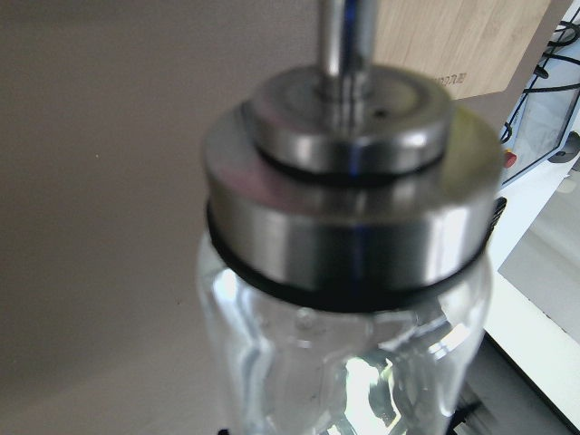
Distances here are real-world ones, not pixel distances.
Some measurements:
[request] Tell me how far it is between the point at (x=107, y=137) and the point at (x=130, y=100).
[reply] 29mm.
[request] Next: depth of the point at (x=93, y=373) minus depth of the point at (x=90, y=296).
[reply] 71mm.
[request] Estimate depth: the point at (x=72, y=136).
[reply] 253mm.
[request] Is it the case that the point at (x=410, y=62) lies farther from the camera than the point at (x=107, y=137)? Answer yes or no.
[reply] Yes.
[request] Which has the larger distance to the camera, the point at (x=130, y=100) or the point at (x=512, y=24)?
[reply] The point at (x=512, y=24).
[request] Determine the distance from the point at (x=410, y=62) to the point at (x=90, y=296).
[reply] 329mm.
